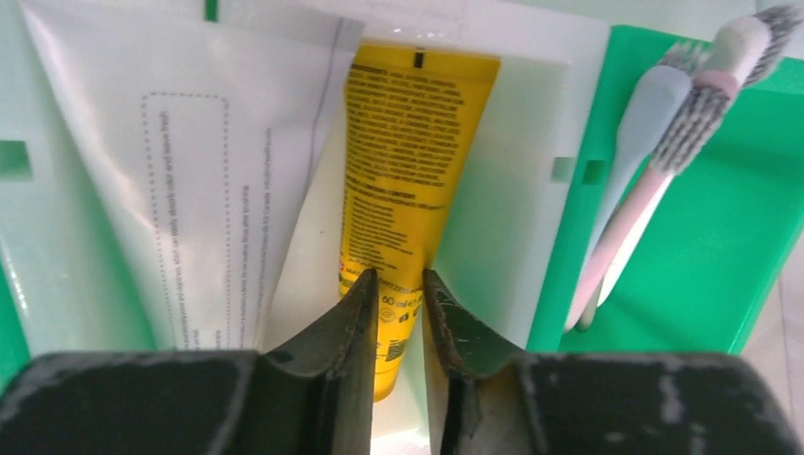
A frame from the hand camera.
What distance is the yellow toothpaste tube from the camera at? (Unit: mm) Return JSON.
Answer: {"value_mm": 104}
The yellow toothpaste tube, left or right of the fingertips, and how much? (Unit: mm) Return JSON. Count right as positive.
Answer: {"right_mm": 5}
